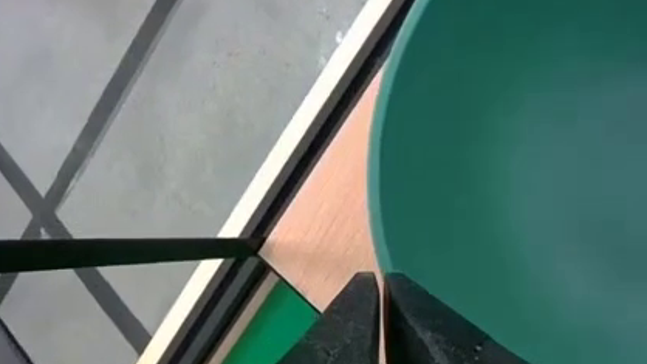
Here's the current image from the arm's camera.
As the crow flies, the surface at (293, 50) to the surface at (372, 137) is 116.7 cm.
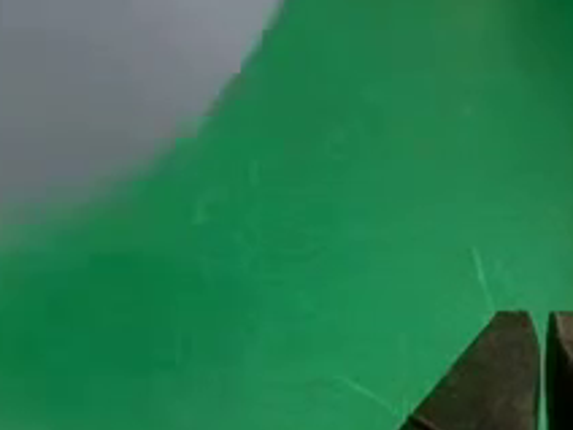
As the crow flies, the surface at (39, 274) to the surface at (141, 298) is 3.0 cm.
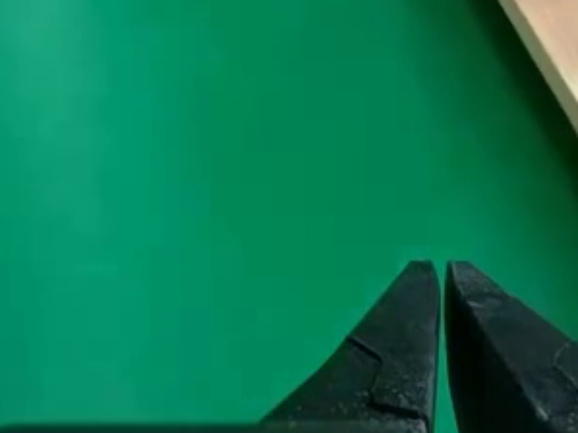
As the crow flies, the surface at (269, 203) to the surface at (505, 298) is 22.4 cm.
